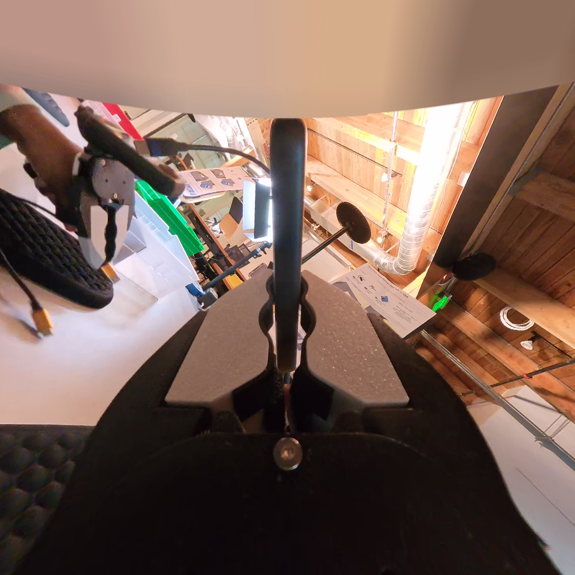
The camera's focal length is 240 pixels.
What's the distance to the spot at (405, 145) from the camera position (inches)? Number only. 100.7
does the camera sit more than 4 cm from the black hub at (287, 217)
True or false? True.
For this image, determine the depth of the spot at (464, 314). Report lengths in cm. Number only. 390.7
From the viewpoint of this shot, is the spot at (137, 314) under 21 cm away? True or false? False.
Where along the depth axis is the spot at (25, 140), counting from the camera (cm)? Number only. 25.9
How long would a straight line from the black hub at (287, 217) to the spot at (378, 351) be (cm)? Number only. 5.6
